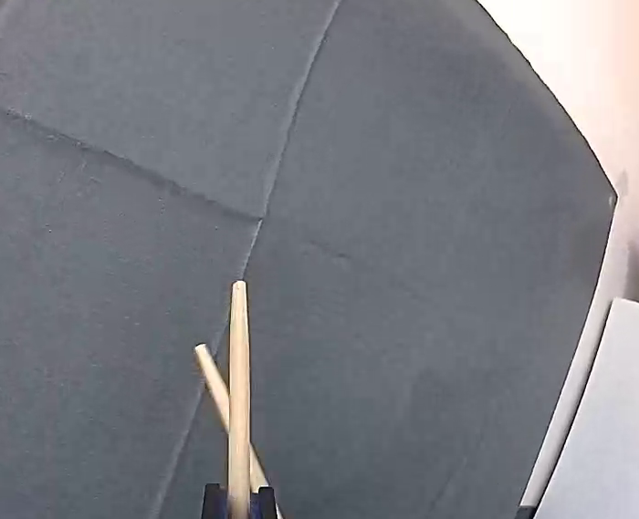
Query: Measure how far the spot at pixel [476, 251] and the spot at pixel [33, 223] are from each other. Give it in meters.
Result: 0.409 m
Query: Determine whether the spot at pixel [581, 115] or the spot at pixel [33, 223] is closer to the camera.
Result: the spot at pixel [33, 223]
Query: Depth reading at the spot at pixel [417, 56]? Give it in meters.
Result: 0.455 m
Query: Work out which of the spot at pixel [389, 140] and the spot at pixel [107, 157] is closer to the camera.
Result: the spot at pixel [107, 157]
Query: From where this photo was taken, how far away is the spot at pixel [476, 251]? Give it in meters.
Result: 0.545 m
